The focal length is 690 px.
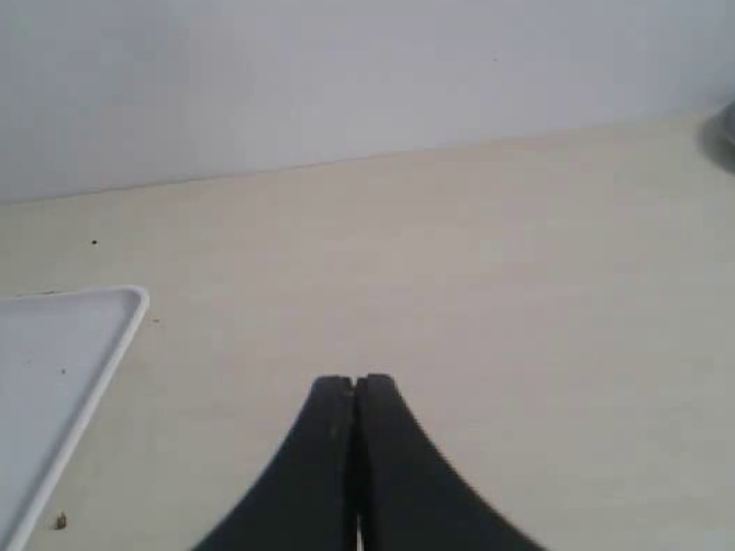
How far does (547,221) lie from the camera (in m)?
0.535

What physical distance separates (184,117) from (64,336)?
0.847 ft

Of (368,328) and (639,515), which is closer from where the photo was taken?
(639,515)

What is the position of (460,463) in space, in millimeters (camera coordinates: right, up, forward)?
(46, -93, 352)

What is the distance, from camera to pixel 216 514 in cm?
34.5

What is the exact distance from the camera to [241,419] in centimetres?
39.7

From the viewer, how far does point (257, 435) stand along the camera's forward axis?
38.4cm

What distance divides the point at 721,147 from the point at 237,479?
490 mm

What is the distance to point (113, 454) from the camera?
15.25 inches

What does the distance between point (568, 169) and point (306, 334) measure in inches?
11.46

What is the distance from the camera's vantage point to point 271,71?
2.047 ft

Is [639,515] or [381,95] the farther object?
[381,95]

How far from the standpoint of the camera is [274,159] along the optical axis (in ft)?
2.225

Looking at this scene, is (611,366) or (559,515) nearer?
(559,515)

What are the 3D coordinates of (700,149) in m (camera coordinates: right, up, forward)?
(0.285, 0.108, 0.600)

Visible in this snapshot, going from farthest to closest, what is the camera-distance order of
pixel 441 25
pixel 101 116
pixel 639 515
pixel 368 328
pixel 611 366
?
pixel 101 116 → pixel 441 25 → pixel 368 328 → pixel 611 366 → pixel 639 515

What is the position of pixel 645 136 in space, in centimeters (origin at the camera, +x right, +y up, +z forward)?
(25.4, 12.8, 63.7)

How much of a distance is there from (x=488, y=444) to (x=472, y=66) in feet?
1.267

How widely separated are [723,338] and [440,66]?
1.131 feet

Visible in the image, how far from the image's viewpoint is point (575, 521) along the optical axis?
0.319 meters

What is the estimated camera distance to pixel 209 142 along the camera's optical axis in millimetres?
666

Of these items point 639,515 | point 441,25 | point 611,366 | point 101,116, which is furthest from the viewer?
point 101,116

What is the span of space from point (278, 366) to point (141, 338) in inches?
4.31
